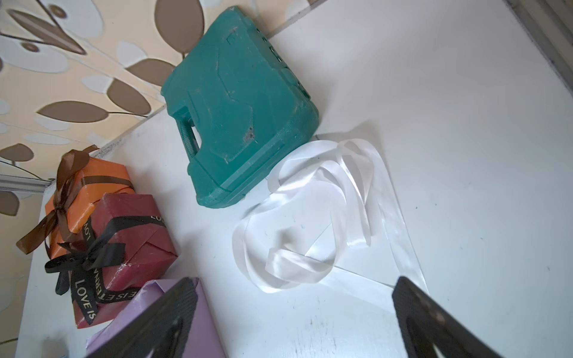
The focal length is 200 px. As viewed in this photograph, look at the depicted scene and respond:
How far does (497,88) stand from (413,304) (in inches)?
9.53

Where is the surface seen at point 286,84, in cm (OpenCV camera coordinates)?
(-0.6, -10.4, 24.7)

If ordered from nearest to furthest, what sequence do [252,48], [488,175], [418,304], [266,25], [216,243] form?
[418,304], [488,175], [252,48], [216,243], [266,25]

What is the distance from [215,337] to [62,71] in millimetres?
478

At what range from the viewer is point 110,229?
0.297 meters

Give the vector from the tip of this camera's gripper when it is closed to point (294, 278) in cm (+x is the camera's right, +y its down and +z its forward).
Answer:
(0.4, 6.8, 15.4)

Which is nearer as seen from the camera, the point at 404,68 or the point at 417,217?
the point at 417,217

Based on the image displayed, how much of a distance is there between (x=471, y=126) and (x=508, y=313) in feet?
0.526

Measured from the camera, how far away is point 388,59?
0.257 metres

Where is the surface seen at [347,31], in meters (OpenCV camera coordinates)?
(0.082, -0.195, 0.291)

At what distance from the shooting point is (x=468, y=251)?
0.611 ft

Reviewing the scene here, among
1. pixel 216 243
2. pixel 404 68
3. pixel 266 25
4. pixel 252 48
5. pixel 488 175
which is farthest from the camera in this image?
pixel 266 25

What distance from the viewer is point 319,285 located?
23.5 centimetres

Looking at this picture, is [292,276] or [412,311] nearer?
[412,311]

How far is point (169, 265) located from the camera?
1.087 feet

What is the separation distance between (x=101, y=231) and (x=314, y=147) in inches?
13.72

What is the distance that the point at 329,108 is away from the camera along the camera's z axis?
0.907ft

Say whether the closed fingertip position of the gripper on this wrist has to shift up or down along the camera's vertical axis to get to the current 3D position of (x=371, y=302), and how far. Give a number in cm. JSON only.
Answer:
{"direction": "down", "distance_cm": 7.3}

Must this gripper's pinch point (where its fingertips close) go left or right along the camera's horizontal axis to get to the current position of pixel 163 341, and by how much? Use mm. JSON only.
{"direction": "left", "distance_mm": 50}

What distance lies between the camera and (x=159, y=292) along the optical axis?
25.1 centimetres

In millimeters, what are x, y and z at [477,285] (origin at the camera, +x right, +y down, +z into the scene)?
(167, 93, 180)

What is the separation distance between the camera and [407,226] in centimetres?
21.1

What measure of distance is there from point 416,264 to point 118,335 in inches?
9.04

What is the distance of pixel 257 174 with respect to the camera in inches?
10.71

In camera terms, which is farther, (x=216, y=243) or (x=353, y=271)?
(x=216, y=243)

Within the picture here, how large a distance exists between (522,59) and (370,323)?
296 millimetres

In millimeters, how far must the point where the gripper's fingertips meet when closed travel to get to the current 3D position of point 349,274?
154
